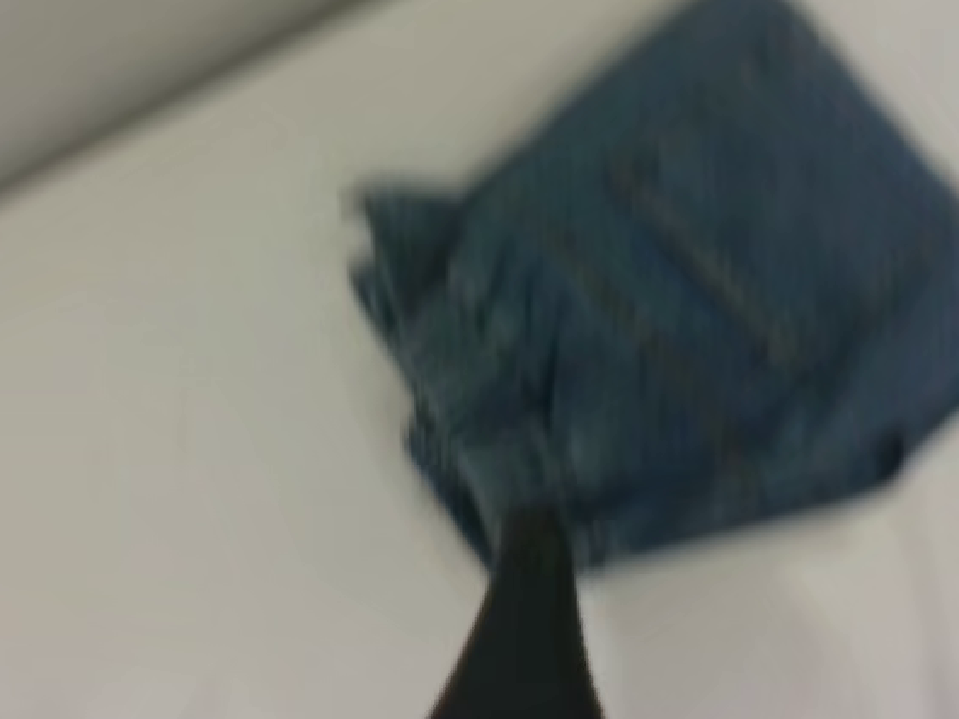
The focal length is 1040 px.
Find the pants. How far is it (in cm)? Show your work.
Pixel: (671, 310)
Edge pixels: (416, 462), (920, 160)
Apparent size = √((920 - 416)² + (462 - 160)²) = 588 px
Physical size ≈ 25.8 cm
Distance from the camera = focal length · physical size / apparent size = 1040 · 25.8 / 588 = 45.6 cm
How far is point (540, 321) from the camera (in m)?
0.471
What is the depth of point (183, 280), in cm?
53.6
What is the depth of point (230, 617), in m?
0.496
